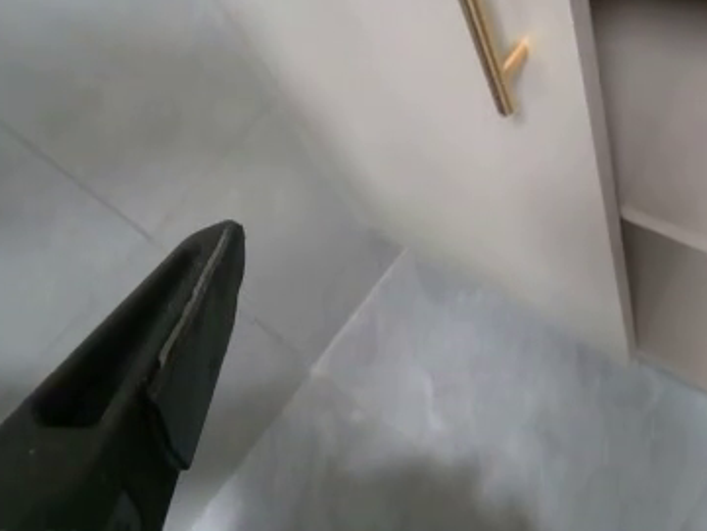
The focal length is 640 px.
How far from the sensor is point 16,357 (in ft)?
2.42

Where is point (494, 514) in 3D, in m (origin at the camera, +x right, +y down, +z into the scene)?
(0.179, 0.314, 0.799)

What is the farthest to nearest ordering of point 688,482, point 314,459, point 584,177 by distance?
point 314,459, point 688,482, point 584,177

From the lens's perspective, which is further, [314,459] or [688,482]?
[314,459]

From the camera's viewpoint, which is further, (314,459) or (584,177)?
(314,459)

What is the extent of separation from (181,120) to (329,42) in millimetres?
235

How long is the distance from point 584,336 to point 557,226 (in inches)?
11.23

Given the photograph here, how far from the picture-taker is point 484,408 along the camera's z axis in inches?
34.06

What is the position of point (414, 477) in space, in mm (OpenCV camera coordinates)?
(84, 287, 873)

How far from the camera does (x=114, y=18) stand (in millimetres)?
643

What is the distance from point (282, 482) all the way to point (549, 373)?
0.43 m

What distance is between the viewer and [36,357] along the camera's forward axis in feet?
2.46

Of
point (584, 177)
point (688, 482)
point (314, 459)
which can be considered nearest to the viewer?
point (584, 177)

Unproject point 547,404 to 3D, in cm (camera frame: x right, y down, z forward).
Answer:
(25.7, 18.4, 82.6)

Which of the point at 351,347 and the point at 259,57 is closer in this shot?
the point at 259,57

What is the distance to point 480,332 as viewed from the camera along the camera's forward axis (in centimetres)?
91.5

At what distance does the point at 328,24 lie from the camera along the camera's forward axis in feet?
1.78

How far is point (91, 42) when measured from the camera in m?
0.64

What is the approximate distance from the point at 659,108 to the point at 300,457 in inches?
27.99

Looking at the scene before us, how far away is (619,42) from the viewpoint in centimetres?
55.6

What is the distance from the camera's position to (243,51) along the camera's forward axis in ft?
2.36

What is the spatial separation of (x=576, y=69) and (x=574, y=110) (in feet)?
0.14

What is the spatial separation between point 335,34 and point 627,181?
0.899ft
